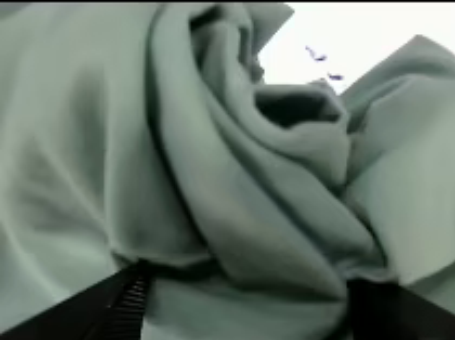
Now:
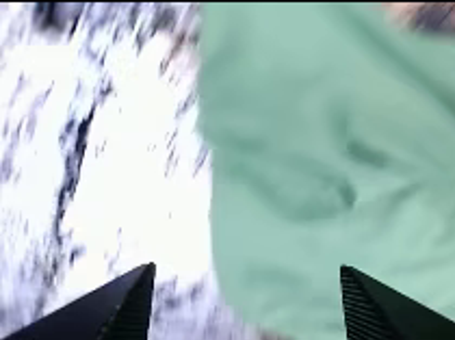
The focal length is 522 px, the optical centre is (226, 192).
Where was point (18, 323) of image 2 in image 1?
out of view
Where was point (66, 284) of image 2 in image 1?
out of view
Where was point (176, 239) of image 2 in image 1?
out of view
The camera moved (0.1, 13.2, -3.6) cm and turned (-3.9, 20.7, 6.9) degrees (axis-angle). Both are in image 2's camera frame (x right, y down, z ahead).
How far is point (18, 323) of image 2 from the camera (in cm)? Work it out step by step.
Match in image 1: out of view, so can't triangulate
Estimated depth ≈ 28.3 cm
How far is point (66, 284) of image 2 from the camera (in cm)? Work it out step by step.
Match in image 1: out of view, so can't triangulate
Estimated depth ≈ 28.7 cm
